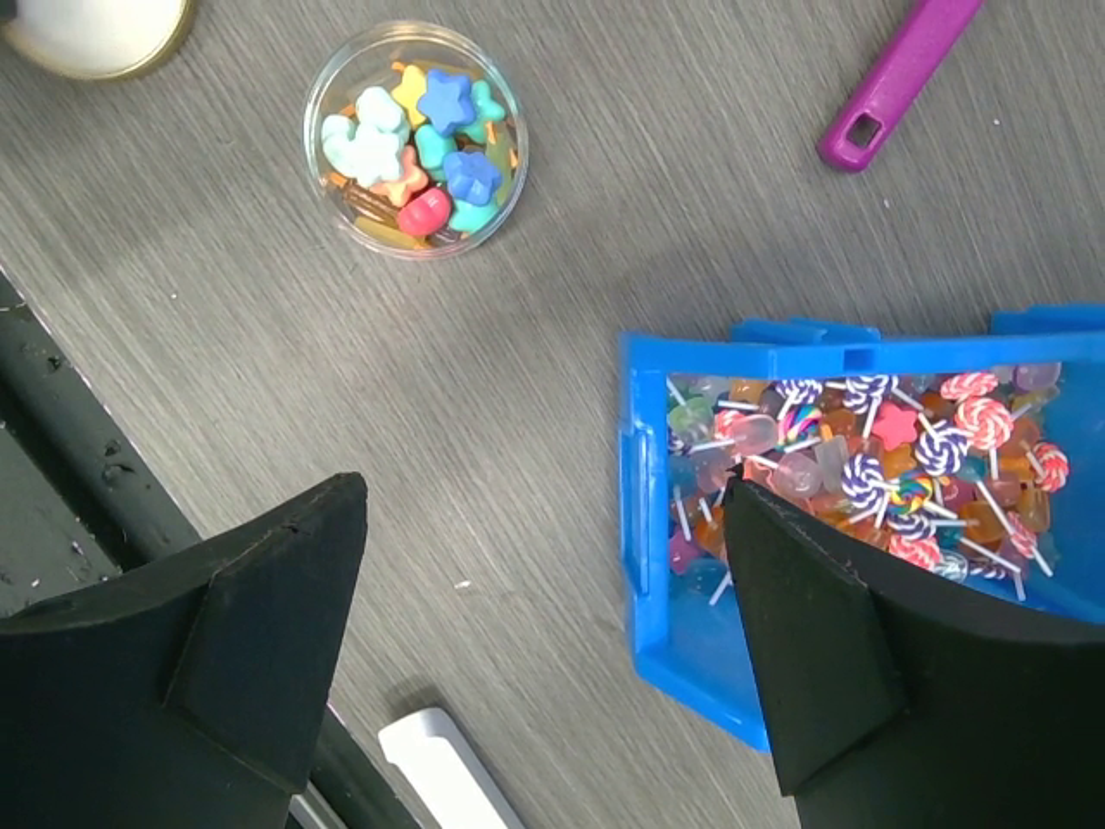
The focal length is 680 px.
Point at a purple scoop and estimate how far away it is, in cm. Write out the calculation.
Position in the image: (898, 78)
Edges: (876, 61), (919, 92)
Apparent size = √((919 − 876)² + (92 − 61)²) = 53 px
True size ≈ 2.3 cm
Distance = focal length × true size / apparent size = 680 × 2.3 / 53 = 29.5 cm
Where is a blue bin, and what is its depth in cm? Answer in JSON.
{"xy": [650, 518], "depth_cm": 28.7}
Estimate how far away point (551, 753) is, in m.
0.370
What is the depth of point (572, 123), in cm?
30.5
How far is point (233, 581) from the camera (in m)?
0.089
